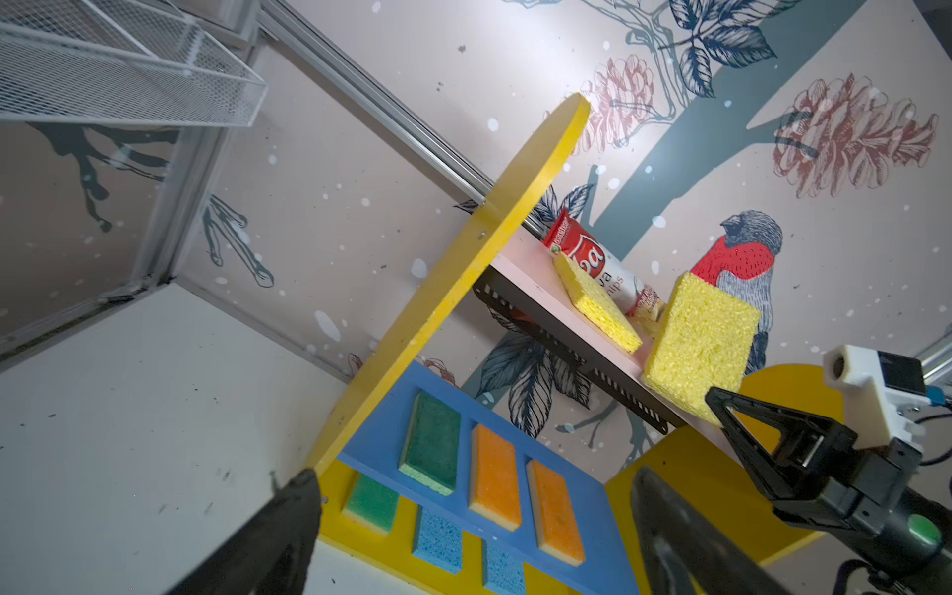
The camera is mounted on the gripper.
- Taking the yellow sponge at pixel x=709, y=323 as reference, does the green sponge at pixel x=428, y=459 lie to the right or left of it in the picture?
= left
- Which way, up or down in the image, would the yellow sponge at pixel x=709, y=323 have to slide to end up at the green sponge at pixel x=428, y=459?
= down
